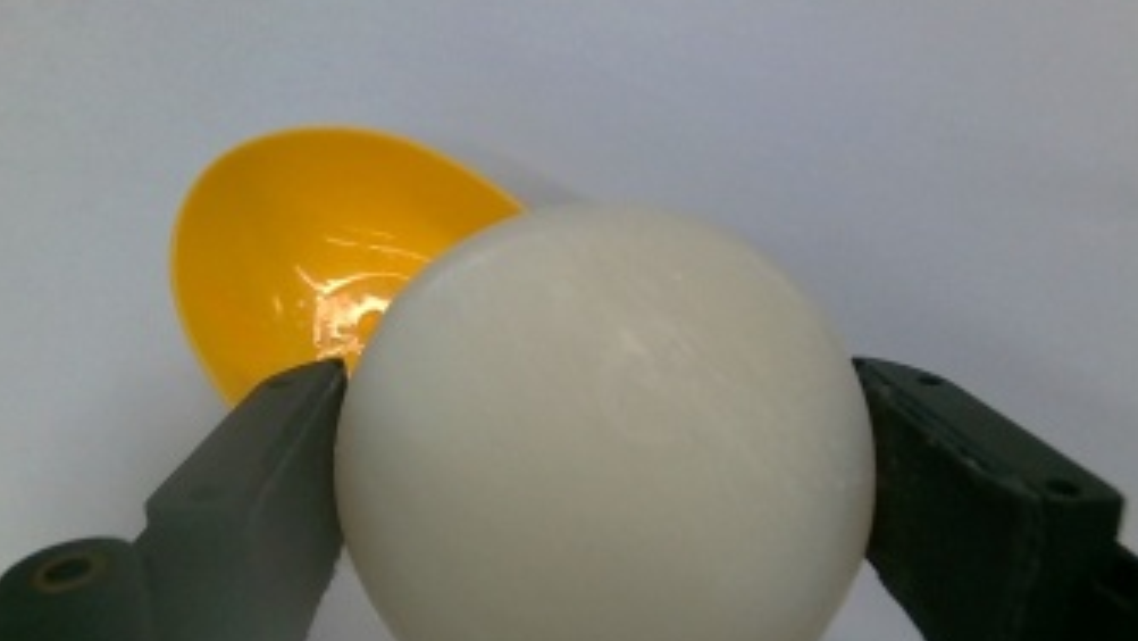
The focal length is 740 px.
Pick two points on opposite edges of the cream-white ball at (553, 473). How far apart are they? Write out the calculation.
True size ≈ 6.3 cm
Opposite edges: (339, 473), (873, 473)
Size in pixels = 873 − 339 = 534 px
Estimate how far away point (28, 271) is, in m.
0.253
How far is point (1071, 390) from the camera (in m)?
0.189
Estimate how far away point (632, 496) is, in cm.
7.9
